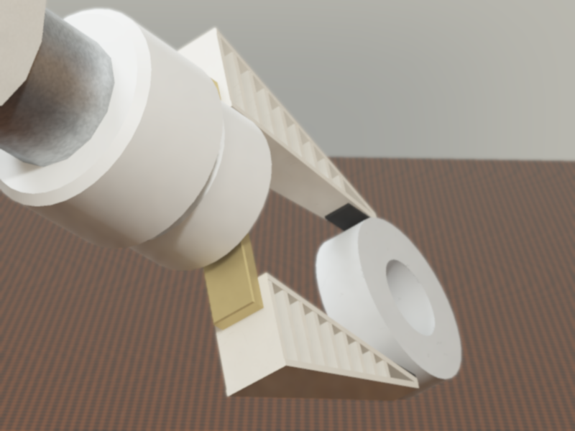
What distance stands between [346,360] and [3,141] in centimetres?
15.4

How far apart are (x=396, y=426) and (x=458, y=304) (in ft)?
2.027

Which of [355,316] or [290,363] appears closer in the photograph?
[290,363]

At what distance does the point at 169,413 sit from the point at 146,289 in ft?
2.067

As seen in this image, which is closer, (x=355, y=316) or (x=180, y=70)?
(x=180, y=70)

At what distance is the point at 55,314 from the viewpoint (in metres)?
3.469

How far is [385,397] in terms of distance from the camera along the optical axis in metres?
0.749

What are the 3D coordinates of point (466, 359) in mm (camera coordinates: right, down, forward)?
(285, 229, 3275)

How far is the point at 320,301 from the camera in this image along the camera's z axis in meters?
3.567

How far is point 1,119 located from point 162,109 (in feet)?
0.166

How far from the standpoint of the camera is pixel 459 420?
3.006m

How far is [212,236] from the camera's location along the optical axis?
670 millimetres

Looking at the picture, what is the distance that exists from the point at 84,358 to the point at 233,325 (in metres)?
2.596

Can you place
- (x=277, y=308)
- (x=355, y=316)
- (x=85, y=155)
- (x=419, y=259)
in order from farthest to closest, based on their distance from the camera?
1. (x=419, y=259)
2. (x=355, y=316)
3. (x=277, y=308)
4. (x=85, y=155)

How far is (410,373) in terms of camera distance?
753mm

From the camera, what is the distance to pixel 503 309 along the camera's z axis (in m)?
3.538

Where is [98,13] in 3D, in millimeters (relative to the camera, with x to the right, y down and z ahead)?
(-60, -64, 651)

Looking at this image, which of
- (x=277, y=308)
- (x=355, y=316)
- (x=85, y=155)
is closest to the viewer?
(x=85, y=155)

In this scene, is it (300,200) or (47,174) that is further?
(300,200)

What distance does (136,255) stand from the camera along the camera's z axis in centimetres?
383.0

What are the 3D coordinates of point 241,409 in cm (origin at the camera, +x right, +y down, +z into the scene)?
(-6.7, 28.5, 303.9)

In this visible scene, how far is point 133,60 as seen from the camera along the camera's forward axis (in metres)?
0.632

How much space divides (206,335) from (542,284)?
66.8 cm
